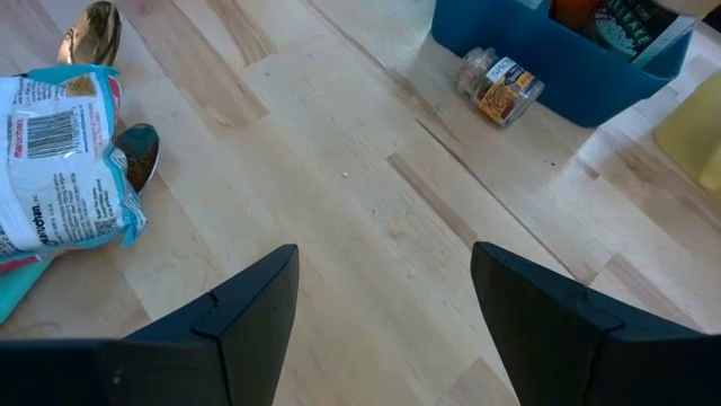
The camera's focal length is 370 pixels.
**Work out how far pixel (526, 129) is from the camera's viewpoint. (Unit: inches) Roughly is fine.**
12 inches

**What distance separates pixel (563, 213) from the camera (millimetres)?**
267 millimetres

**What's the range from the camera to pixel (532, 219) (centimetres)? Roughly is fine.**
26 centimetres

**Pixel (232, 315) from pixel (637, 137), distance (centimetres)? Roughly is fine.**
36 centimetres

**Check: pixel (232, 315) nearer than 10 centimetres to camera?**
yes

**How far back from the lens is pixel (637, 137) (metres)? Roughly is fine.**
0.31 metres

